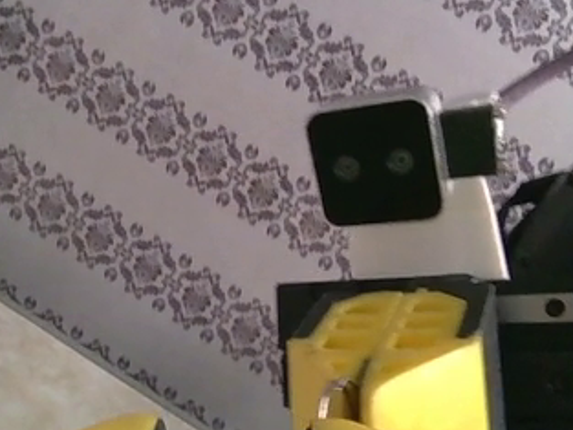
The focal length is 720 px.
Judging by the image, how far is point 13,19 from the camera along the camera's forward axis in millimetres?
698

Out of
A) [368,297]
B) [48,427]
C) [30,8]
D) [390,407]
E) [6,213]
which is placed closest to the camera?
[390,407]

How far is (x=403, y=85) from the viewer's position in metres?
0.68

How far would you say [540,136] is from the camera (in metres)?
0.68

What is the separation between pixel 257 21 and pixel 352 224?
471 millimetres

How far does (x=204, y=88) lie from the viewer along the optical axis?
695 mm

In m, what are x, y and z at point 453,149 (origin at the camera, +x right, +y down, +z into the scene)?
(0.054, -0.022, 0.240)

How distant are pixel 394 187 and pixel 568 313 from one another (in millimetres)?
66

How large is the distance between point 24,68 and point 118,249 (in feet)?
0.68

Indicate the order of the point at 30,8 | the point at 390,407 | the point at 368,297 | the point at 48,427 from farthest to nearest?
the point at 30,8
the point at 48,427
the point at 368,297
the point at 390,407

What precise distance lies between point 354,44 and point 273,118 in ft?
0.33

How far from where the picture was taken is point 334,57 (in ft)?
2.22

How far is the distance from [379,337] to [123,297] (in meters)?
0.59

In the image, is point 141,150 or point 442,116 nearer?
point 442,116

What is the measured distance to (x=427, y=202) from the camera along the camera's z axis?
238 mm

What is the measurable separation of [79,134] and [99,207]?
0.08 metres

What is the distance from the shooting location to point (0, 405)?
54.1 centimetres

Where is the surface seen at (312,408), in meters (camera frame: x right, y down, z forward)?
(0.006, 0.047, 0.177)

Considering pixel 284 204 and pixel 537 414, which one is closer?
pixel 537 414

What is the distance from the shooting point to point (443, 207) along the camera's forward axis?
23.8 cm

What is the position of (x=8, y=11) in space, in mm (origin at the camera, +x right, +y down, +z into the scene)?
(-280, -205, 697)

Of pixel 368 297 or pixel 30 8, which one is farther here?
pixel 30 8

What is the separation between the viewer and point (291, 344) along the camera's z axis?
194mm
